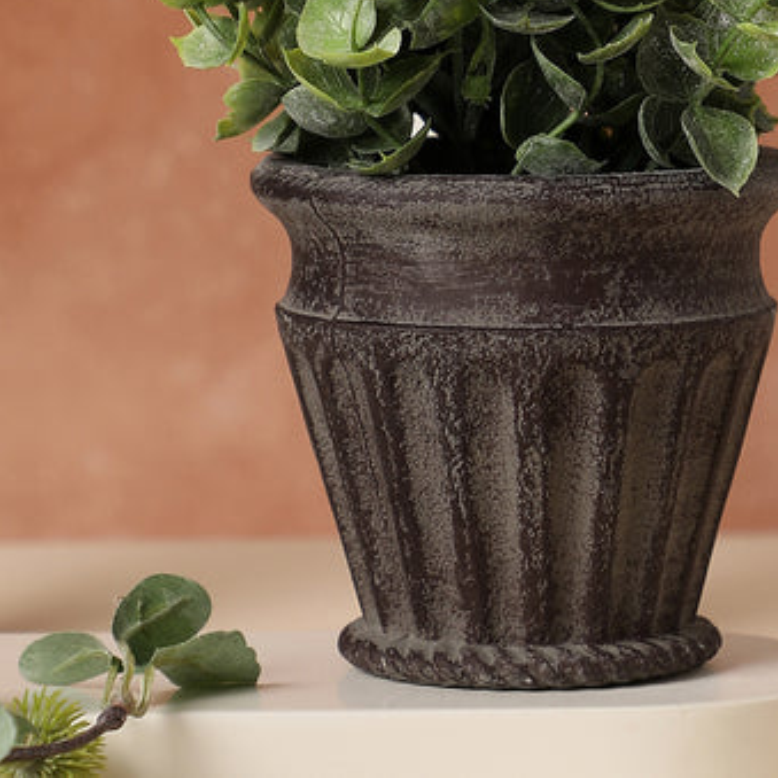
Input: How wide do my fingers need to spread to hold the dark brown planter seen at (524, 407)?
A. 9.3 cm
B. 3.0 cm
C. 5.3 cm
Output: A
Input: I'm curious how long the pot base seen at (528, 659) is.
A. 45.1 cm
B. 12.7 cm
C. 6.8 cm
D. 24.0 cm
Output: C
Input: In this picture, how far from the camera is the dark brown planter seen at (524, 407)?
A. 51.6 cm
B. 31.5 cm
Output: A
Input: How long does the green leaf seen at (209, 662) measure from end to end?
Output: 1.9 cm
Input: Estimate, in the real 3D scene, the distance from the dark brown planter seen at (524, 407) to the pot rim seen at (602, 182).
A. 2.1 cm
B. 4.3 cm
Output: B
